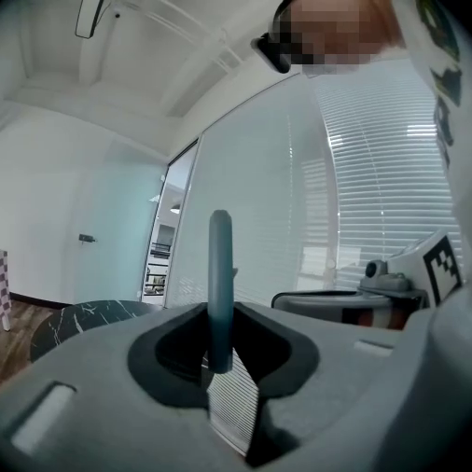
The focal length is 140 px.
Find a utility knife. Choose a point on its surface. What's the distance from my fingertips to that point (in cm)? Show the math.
Where the fingertips would meet: at (230, 300), depth: about 11.0 cm
Utility knife: at (219, 279), depth: about 9.7 cm
Ahead = object depth - fingertip depth = 9.7 - 11.0 = -1.3 cm
Right of the fingertips: about -0.9 cm
Down from the fingertips: about -2.3 cm
Distance = sqrt(ahead^2 + right^2 + down^2) = sqrt((-1.3)^2 + (-0.9)^2 + (-2.3)^2) = 2.8 cm
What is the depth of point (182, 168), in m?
2.123
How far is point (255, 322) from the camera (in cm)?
7.6
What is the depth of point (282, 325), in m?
0.065
